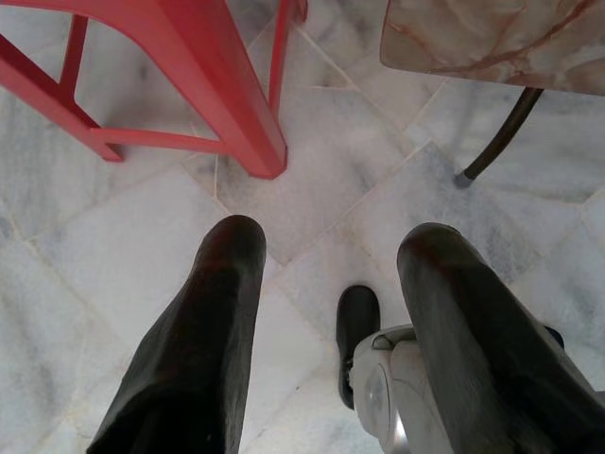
| camera depth of the spot at pixel (x=415, y=97) (millimeters) | 671 |
| estimated 3D distance, the spot at pixel (x=415, y=97) to the spot at pixel (x=54, y=262) (millimeters) | 710 |
| the spot at pixel (x=400, y=34) camera range (millimeters) | 353 |
| depth of the spot at pixel (x=54, y=262) (millimeters) | 682 |
| the spot at pixel (x=161, y=15) distance from viewpoint (millimeters) | 271 |
| camera-to-spot at pixel (x=566, y=284) distance (millimeters) | 635 |
| depth reading for the spot at pixel (x=596, y=205) (millimeters) | 642 |
